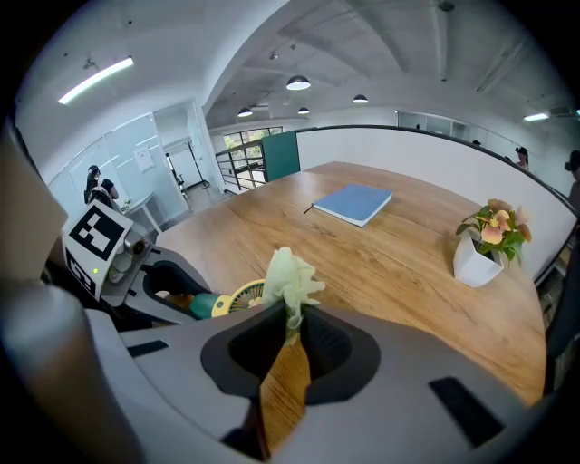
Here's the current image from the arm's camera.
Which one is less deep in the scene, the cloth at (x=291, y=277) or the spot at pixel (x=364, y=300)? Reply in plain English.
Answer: The cloth at (x=291, y=277), by the look of it.
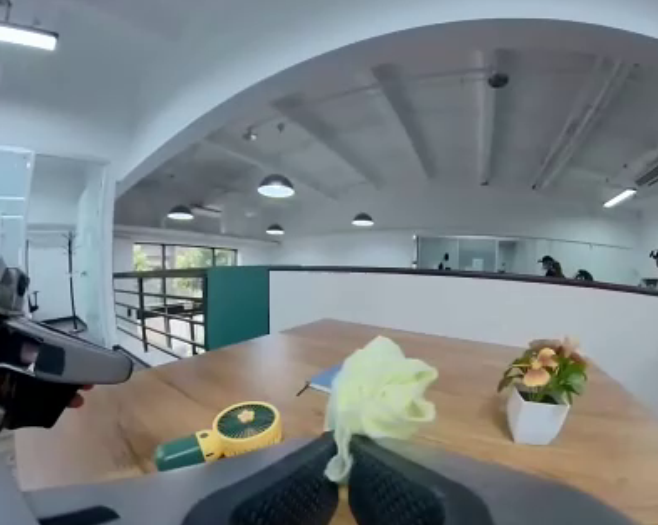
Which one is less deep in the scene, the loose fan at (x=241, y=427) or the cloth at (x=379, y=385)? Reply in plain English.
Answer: The cloth, by the look of it.
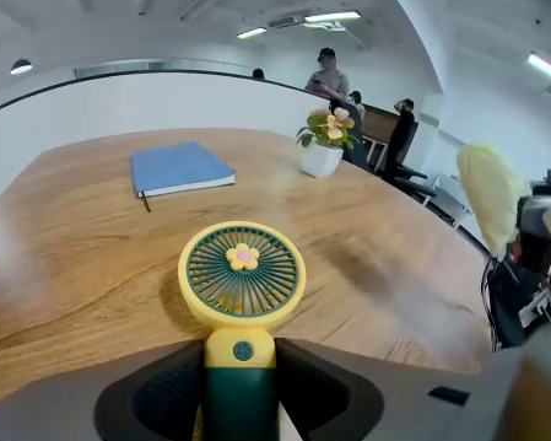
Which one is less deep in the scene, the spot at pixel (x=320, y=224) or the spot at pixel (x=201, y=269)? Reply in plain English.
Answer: The spot at pixel (x=201, y=269), by the look of it.
